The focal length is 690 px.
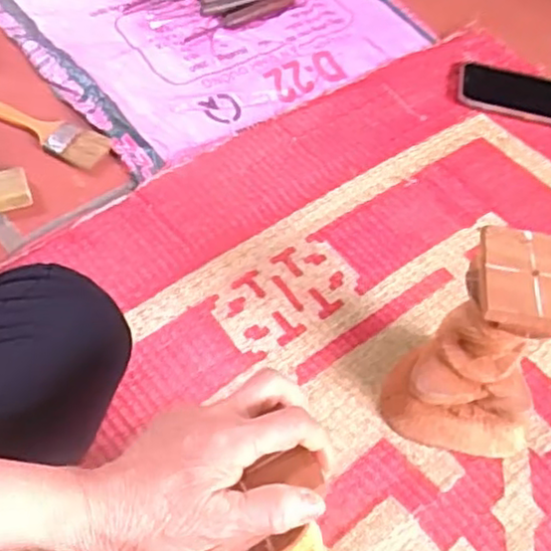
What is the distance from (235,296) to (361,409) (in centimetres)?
15.2

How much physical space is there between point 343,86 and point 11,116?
0.383 metres

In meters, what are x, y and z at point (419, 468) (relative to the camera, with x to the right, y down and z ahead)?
(0.117, 0.158, 0.574)

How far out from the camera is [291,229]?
0.690 metres

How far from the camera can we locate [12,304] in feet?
1.570

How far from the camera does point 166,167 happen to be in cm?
72.0

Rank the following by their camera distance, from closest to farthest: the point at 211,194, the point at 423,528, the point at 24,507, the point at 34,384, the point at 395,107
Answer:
the point at 24,507
the point at 34,384
the point at 423,528
the point at 211,194
the point at 395,107

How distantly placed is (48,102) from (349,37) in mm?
384

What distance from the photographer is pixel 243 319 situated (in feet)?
2.072

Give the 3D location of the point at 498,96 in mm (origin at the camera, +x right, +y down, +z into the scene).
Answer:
(264, -212, 824)

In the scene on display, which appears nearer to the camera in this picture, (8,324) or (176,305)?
(8,324)

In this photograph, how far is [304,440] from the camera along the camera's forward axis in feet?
1.258

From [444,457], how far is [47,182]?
469 mm

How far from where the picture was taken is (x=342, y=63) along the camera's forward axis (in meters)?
0.847

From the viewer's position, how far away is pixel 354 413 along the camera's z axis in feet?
1.960

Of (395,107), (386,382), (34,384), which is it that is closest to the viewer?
(34,384)

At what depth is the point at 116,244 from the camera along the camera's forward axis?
665mm

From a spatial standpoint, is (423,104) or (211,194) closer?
(211,194)

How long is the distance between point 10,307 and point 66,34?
0.497 m

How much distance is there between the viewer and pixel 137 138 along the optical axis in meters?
0.737

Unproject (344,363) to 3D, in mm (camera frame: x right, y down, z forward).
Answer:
(62, 79, 623)

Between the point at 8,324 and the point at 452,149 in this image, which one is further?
the point at 452,149

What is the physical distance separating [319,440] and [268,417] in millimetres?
32
